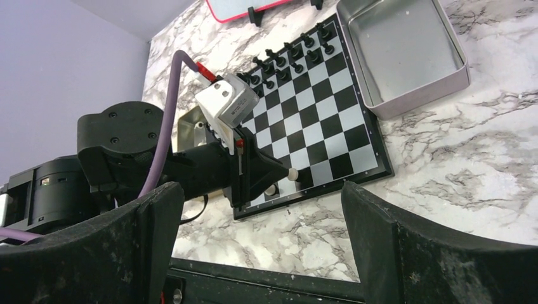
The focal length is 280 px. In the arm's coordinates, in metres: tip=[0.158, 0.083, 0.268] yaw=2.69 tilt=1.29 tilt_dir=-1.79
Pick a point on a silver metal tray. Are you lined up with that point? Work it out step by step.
Silver metal tray: at (408, 56)
Going straight down, the gripper lands at: (398, 220)
Gap right in the picture ≈ 0.049 m
Gap up in the picture ≈ 0.214 m
Picture right, in the arm's axes = (cos(yaw), sin(yaw)) = (cos(2.69), sin(2.69)) = (-0.900, 0.436)
Picture up, in the arm's axes = (-sin(yaw), cos(yaw)) = (-0.436, -0.900)
Move = gap right × picture right + gap up × picture up = 0.049 × (-0.900, 0.436) + 0.214 × (-0.436, -0.900) = (-0.137, -0.171) m
New position = tip + move = (0.158, 0.083) + (-0.137, -0.171) = (0.021, -0.088) m
Distance to move = √((-0.137)² + (-0.171)²) = 0.219 m
Lined up (within 0.02 m)? 0.219 ≥ 0.02, so no
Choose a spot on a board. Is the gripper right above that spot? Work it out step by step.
Board: at (311, 121)
Going straight down, the gripper lands at: (398, 220)
Gap right in the picture ≈ -0.100 m
Gap up in the picture ≈ 0.156 m
Picture right, in the arm's axes = (cos(yaw), sin(yaw)) = (cos(2.69), sin(2.69)) = (-0.900, 0.436)
Picture up, in the arm's axes = (-sin(yaw), cos(yaw)) = (-0.436, -0.900)
Move = gap right × picture right + gap up × picture up = -0.100 × (-0.900, 0.436) + 0.156 × (-0.436, -0.900) = (0.022, -0.184) m
New position = tip + move = (0.158, 0.083) + (0.022, -0.184) = (0.180, -0.101) m
Distance to move = √(0.022² + (-0.184)²) = 0.185 m
Lined up (within 0.02 m)? 0.185 ≥ 0.02, so no
